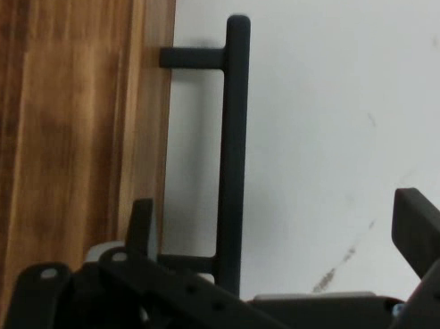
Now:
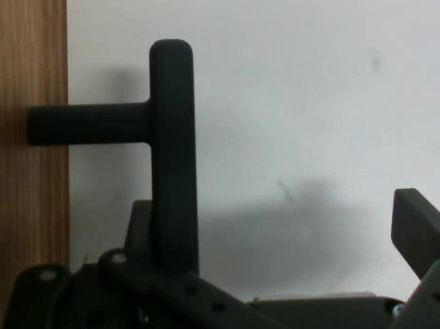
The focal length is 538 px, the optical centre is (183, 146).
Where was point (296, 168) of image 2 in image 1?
[381, 109]
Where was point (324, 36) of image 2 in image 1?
[404, 27]
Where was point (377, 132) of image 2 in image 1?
[434, 89]
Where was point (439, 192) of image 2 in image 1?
out of view
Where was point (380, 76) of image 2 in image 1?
[439, 54]
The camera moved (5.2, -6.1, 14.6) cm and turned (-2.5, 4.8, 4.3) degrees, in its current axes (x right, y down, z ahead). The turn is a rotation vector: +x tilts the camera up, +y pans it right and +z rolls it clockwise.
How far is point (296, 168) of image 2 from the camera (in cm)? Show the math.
Match in image 1: (381, 109)
Lens distortion: small
Corrected for the turn = (381, 109) rotated by (2.5, -4.8, -4.3) degrees = (328, 74)
Parallax in y = 74 - 168 = -94 px
Pixels from centre = 74 - 146 = -72 px
Depth = (focal length * move down - pixels from centre * move ahead) / parallax = (538 * (-6.1) - (-72) * 14.6) / (-94) = (-3281.8 - (-1051.2)) / (-94) = -2230.6 / (-94) = 23.7 cm
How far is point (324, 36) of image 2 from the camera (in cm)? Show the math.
Match in image 1: (404, 27)
Lens distortion: small
Corrected for the turn = (404, 27) rotated by (2.5, -4.8, -4.3) degrees = (345, -8)
Parallax in y = -8 - 36 = -44 px
Pixels from centre = -8 - 146 = -154 px
Depth = (focal length * move down - pixels from centre * move ahead) / parallax = (538 * (-6.1) - (-154) * 14.6) / (-44) = (-3281.8 - (-2248.4)) / (-44) = -1033.4 / (-44) = 23.5 cm
